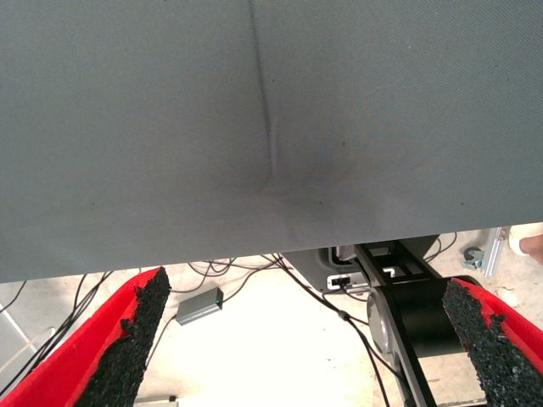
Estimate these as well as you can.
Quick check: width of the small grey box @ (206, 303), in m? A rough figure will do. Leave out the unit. 0.09
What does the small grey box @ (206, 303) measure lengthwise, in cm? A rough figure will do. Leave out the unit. 22
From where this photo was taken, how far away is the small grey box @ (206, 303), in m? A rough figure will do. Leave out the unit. 1.40
